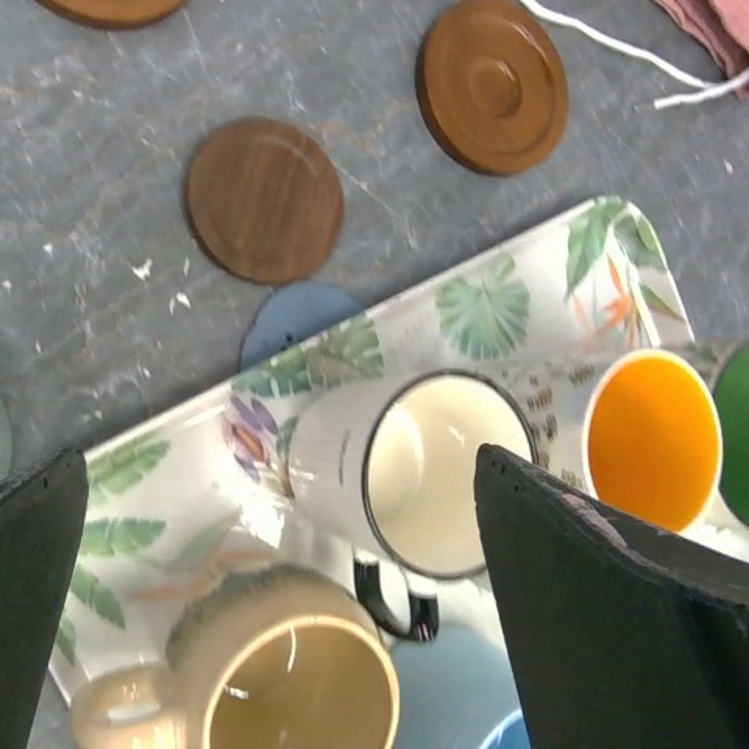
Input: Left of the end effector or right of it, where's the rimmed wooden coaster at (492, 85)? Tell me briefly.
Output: I'm going with right.
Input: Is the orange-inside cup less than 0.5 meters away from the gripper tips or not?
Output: Yep
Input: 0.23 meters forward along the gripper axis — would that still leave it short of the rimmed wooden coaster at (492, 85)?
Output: Yep
